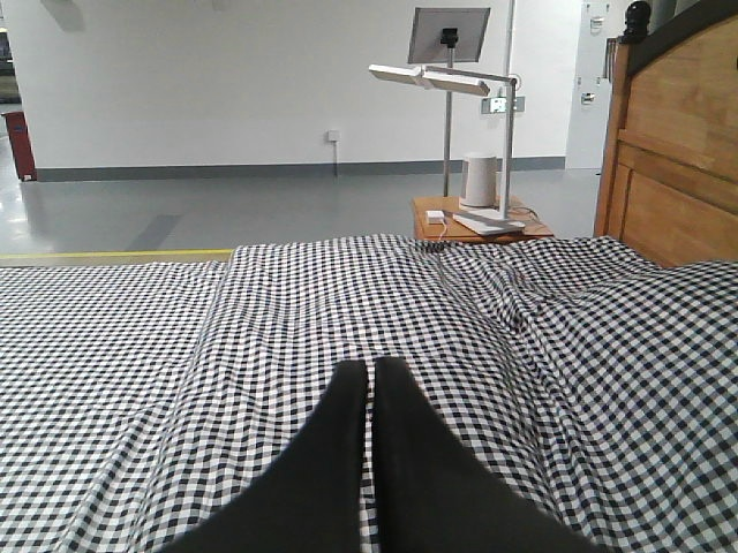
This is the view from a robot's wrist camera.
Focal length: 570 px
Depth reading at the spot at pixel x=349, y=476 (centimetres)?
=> 7.5 centimetres
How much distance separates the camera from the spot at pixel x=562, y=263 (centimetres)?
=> 138.2 centimetres
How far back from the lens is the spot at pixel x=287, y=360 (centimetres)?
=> 92.4 centimetres
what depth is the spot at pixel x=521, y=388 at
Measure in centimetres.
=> 86.5 centimetres
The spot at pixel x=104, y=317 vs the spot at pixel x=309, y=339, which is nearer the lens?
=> The spot at pixel x=309, y=339
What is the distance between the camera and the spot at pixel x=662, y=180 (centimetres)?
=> 125.9 centimetres
